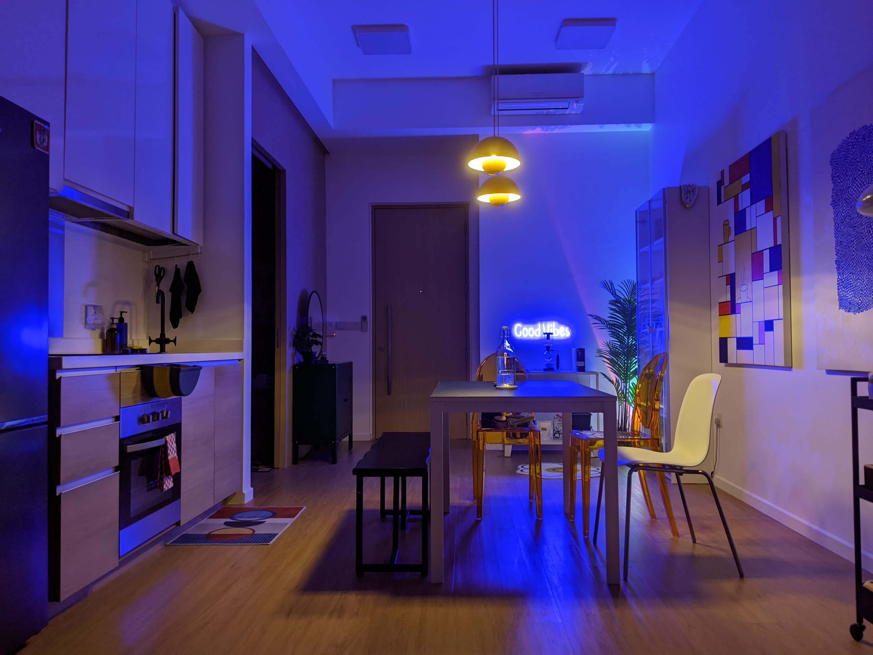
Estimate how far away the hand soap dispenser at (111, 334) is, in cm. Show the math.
Opposite edges: (112, 318), (113, 354)
Physical span: about 18.1 cm
Span in the image = sqrt((113 - 112)^2 + (354 - 318)^2) = 36 px
Focal length: about 680 px
Depth = focal length * physical span / span in the image = 680 * 18.1 / 36 = 341.9 cm
